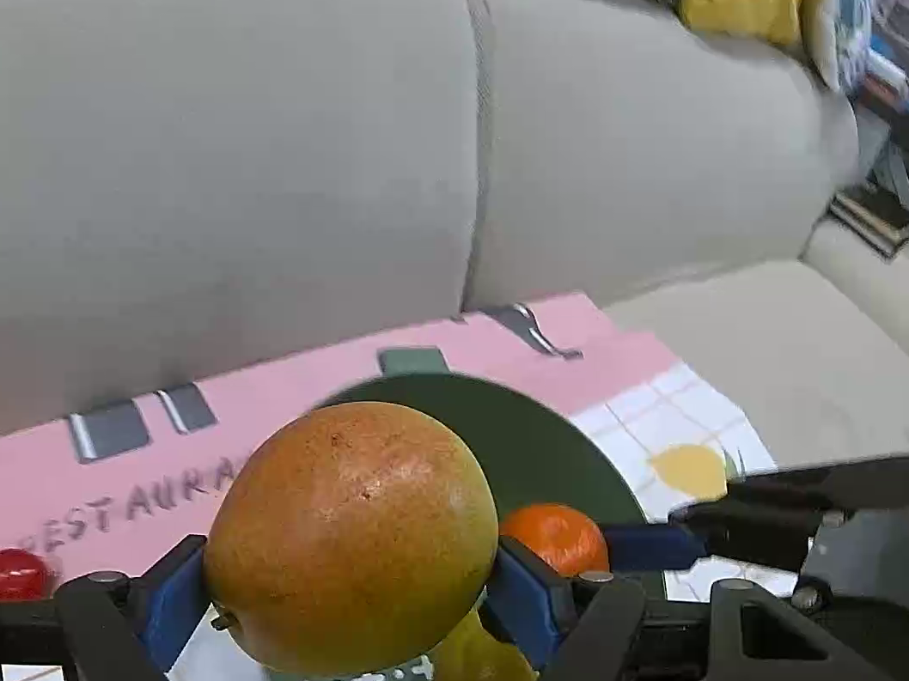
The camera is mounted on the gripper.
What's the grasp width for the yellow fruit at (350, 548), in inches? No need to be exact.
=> 2 inches
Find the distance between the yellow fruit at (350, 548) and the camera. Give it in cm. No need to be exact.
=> 11 centimeters
